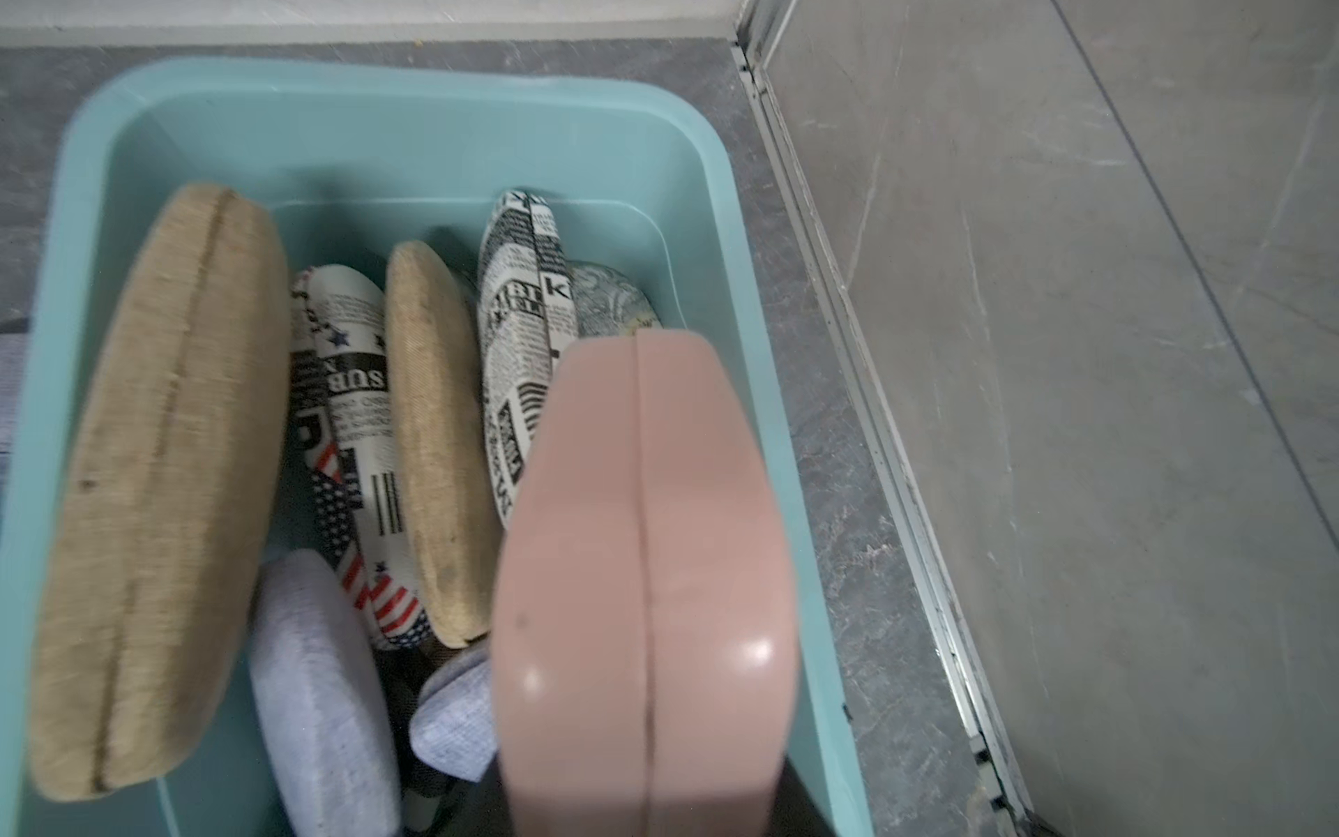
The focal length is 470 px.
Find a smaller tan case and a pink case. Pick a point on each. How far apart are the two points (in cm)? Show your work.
Smaller tan case: pixel (435, 450), depth ~ 17.5 cm
Pink case: pixel (644, 581), depth ~ 5.9 cm
Gap in the image plane ~ 7.8 cm
Depth gap = 17.5 - 5.9 = 11.6 cm
Straight-line distance = sqrt(gap in the image plane**2 + depth gap**2) = sqrt(7.8**2 + 11.6**2) = 14.0 cm
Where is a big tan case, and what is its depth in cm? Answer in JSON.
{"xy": [158, 492], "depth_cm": 11.1}
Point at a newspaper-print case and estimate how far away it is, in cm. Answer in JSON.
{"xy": [526, 341], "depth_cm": 16.3}
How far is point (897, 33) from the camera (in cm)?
36.5
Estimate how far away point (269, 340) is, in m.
0.14
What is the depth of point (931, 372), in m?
0.40
